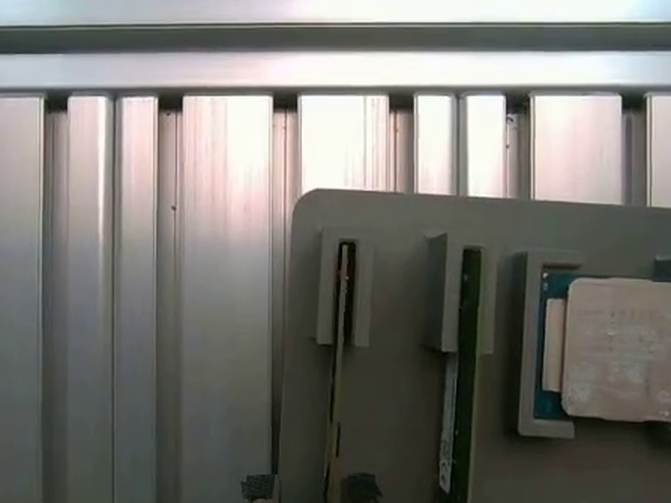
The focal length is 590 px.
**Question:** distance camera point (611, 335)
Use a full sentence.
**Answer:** Along the camera's viewing axis, point (611, 335) is 18.7 centimeters out.

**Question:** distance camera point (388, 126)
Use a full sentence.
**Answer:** Along the camera's viewing axis, point (388, 126) is 20.8 centimeters out.

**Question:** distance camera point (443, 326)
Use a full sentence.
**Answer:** Along the camera's viewing axis, point (443, 326) is 17.6 centimeters out.

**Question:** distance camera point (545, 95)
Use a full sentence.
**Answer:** Along the camera's viewing axis, point (545, 95) is 21.3 centimeters out.

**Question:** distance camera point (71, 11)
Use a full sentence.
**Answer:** Along the camera's viewing axis, point (71, 11) is 20.2 centimeters out.

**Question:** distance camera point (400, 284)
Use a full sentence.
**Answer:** Along the camera's viewing axis, point (400, 284) is 19.7 centimeters out.

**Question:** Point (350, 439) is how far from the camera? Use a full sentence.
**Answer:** Point (350, 439) has a depth from the camera of 19.1 centimeters.

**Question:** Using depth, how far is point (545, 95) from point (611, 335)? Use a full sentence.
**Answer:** Measured point to point, point (545, 95) and point (611, 335) are 8.4 centimeters apart.

